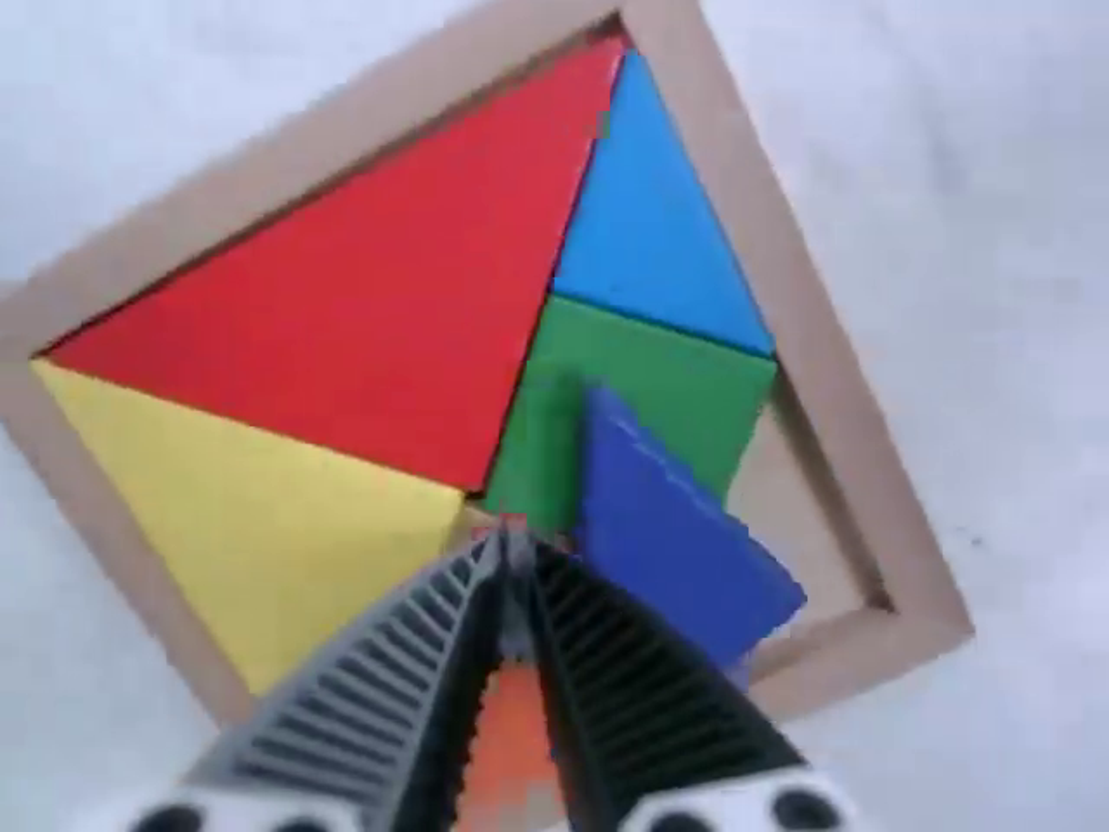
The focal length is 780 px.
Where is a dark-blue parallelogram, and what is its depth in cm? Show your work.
Pixel: (683, 531)
Endpoints: (580, 457), (762, 639)
Span in the image = √((762 − 580)² + (639 − 457)²) = 257 px
Actual span ≈ 3.7 cm
Distance = focal length × actual span ÷ span in the image = 780 × 3.7 ÷ 257 = 11.2 cm
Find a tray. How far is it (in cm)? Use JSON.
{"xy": [810, 347], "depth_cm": 11.2}
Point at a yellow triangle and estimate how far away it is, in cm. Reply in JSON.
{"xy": [260, 520], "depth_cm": 12.0}
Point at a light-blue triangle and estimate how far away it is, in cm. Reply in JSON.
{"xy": [650, 224], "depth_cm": 10.7}
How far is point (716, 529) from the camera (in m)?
0.108
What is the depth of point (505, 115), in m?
0.105
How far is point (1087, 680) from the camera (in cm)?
13.2
